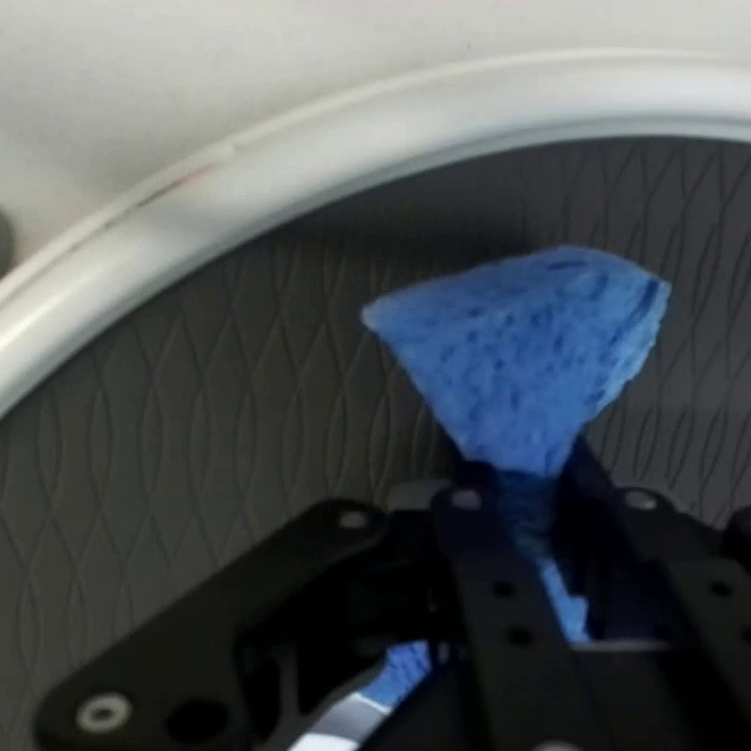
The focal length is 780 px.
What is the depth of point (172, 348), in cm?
16.7
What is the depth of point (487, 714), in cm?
7.4
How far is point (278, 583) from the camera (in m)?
0.104
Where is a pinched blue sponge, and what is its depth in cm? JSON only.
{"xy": [520, 338], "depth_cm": 13.9}
